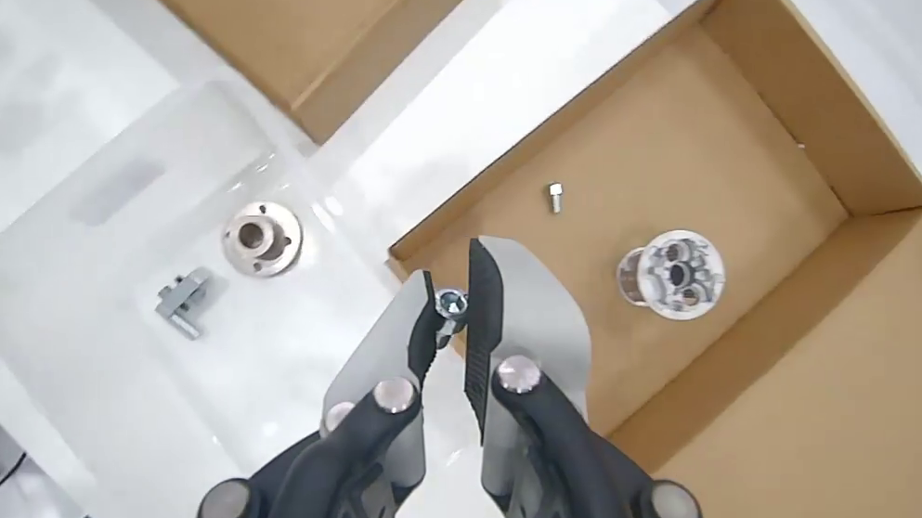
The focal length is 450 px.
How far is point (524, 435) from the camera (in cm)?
8.4
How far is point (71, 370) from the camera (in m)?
0.32
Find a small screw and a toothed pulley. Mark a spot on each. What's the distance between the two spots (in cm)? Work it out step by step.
Small screw: pixel (451, 303), depth ≈ 12.0 cm
Toothed pulley: pixel (672, 273), depth ≈ 29.0 cm
Offset across the image ≈ 13.7 cm
Depth offset = 29.0 - 12.0 = 17.0 cm
Straight-line distance = √(offset across the image² + depth offset²) = √(13.7² + 17.0²) = 21.8 cm
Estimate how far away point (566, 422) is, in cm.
7.8
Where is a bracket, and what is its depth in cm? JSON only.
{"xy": [187, 303], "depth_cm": 32.6}
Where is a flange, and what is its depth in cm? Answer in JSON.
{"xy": [260, 239], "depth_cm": 32.6}
